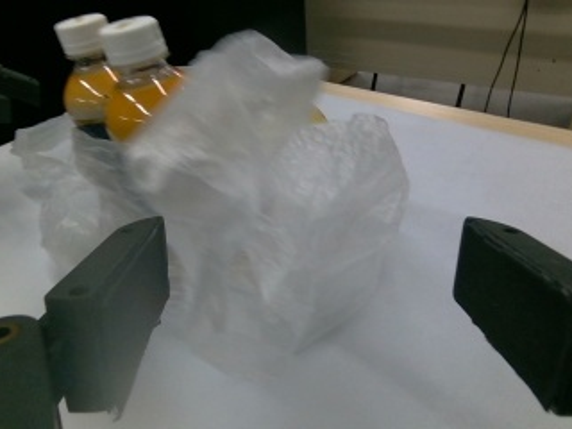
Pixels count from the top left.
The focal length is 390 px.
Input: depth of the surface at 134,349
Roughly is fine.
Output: 78 mm
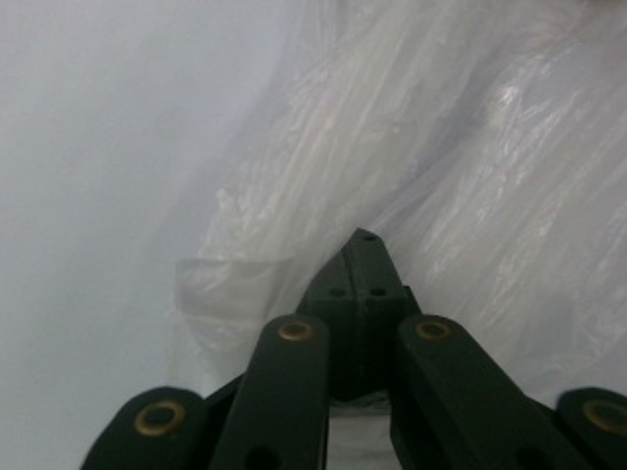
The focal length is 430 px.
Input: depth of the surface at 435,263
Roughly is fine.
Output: 98 mm
